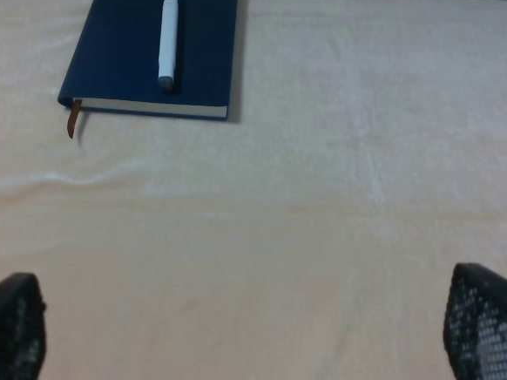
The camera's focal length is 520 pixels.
Q: need to line the fingers up with the navy notebook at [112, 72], which way, left or right?
A: The navy notebook lies to the gripper's left.
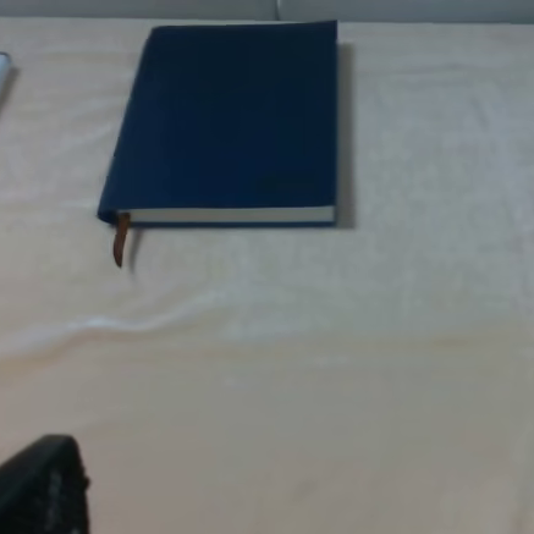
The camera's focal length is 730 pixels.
Q: need to line the fingers up with the notebook at [227, 141], which way, left or right?
A: The notebook at [227, 141] lies to the gripper's left.
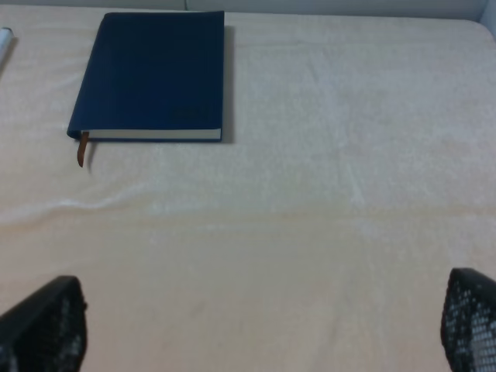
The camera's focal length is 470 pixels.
Q: need to line the fingers up with the navy notebook, which way, left or right?
A: The navy notebook lies to the gripper's left.
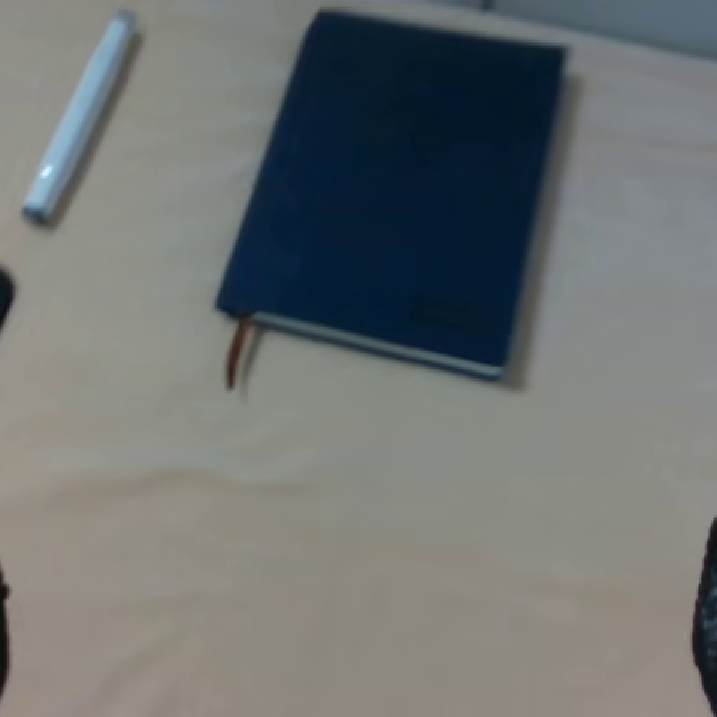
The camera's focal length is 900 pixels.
Q: need to line the fingers up with the navy notebook at [387, 230], which way, left or right?
A: The navy notebook at [387, 230] lies to the gripper's right.
